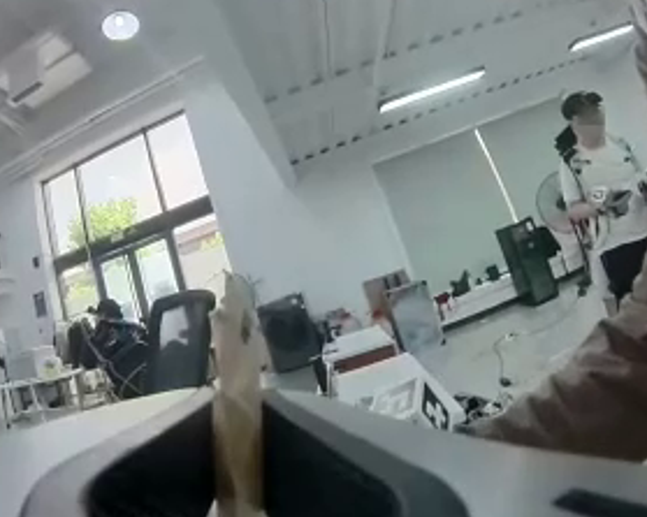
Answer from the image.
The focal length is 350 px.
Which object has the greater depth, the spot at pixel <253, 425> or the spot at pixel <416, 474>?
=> the spot at pixel <253, 425>
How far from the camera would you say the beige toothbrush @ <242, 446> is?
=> 9.1 centimeters
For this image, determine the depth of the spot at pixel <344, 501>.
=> 7.2 centimeters
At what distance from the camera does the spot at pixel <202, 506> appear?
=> 8.8 centimeters
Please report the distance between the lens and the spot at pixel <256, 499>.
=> 9.3 centimeters
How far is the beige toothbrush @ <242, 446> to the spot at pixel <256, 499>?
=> 1.9 centimeters
